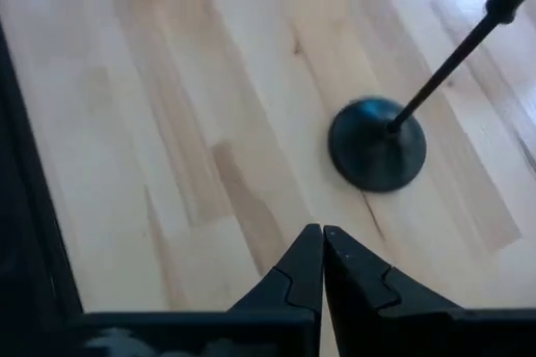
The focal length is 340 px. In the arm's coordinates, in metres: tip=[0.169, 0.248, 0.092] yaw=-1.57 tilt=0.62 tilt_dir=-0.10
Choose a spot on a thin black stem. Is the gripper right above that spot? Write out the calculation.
Thin black stem: pixel (489, 22)
Where the gripper would land: (301, 258)
Offset right in the image ≈ 0.058 m
Offset up in the image ≈ 0.077 m
Image right, in the arm's axes = (cos(yaw), sin(yaw)) = (cos(-1.57), sin(-1.57)) = (0.001, -1.000)
Image up, in the arm's axes = (-sin(yaw), cos(yaw)) = (1.000, 0.001)
Move = offset right × image right + offset up × image up = 0.058 × (0.001, -1.000) + 0.077 × (1.000, 0.001) = (0.077, -0.058) m
Target = tip + move = (0.169, 0.248) + (0.077, -0.058) = (0.246, 0.190) m
Distance to move = √(0.077² + (-0.058)²) = 0.096 m
Lined up (within 0.02 m)? 0.096 ≥ 0.02, so no
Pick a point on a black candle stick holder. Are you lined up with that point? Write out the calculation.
Black candle stick holder: pixel (376, 133)
Where the gripper would land: (301, 258)
Offset right in the image ≈ 0.050 m
Offset up in the image ≈ 0.081 m
Image right, in the arm's axes = (cos(yaw), sin(yaw)) = (cos(-1.57), sin(-1.57)) = (0.001, -1.000)
Image up, in the arm's axes = (-sin(yaw), cos(yaw)) = (1.000, 0.001)
Move = offset right × image right + offset up × image up = 0.050 × (0.001, -1.000) + 0.081 × (1.000, 0.001) = (0.081, -0.050) m
Target = tip + move = (0.169, 0.248) + (0.081, -0.050) = (0.250, 0.198) m
Distance to move = √(0.081² + (-0.050)²) = 0.095 m
Lined up (within 0.02 m)? 0.095 ≥ 0.02, so no
